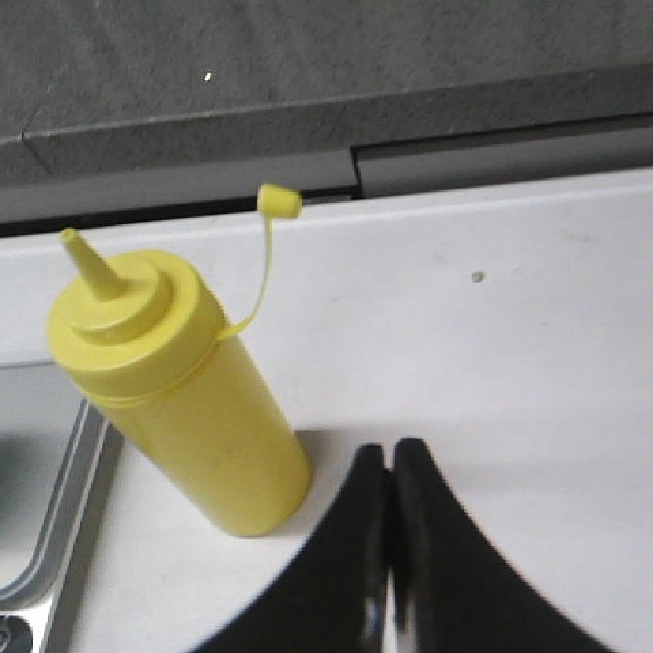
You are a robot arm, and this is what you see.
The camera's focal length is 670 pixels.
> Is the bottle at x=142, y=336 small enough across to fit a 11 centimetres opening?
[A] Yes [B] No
A
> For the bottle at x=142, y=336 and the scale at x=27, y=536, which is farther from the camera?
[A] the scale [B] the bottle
A
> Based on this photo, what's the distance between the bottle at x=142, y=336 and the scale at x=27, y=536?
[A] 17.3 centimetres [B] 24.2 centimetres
A
